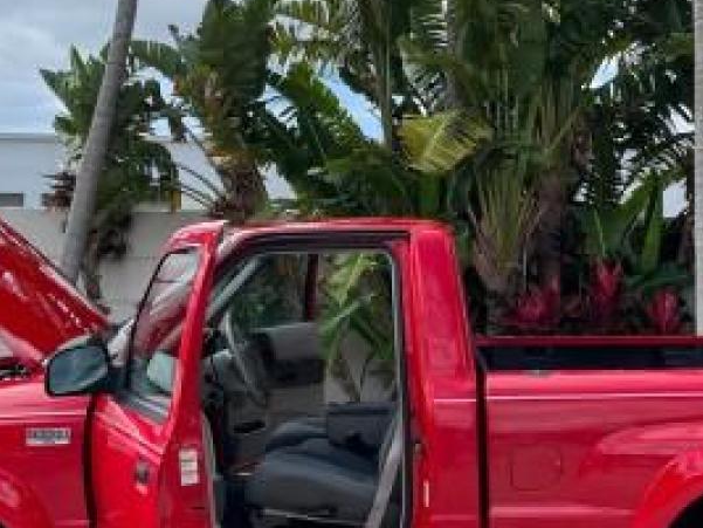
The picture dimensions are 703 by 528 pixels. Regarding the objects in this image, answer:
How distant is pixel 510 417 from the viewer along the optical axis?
545 centimetres

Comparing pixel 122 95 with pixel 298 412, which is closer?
pixel 298 412

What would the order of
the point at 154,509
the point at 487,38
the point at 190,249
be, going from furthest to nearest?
the point at 487,38, the point at 190,249, the point at 154,509

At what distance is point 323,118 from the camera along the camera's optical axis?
13.2 metres

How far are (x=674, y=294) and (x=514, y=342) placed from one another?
5.90 m

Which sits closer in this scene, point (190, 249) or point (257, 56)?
point (190, 249)

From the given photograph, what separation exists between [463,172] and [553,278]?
124cm

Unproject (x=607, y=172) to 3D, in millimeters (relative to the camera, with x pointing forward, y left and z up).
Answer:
(12847, -2169, 772)

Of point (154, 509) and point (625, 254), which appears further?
point (625, 254)

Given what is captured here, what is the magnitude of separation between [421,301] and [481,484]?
68 centimetres

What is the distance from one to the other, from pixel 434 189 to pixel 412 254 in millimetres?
6642

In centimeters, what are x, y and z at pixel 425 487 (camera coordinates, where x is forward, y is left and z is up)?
(548, -26, -79)

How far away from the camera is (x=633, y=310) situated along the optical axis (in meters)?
12.1

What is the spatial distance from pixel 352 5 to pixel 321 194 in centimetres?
163

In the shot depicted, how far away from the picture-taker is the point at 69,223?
39.7 feet

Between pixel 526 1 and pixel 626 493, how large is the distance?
699 centimetres

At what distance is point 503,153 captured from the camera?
12.0 metres

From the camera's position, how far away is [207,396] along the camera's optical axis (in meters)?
6.17

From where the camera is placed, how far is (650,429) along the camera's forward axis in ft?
17.9

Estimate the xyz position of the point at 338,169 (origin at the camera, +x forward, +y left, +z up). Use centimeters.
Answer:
(1202, 10, 75)

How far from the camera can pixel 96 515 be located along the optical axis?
18.3ft

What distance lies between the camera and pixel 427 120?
11626 mm

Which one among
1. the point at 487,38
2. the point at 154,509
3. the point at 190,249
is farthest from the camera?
the point at 487,38
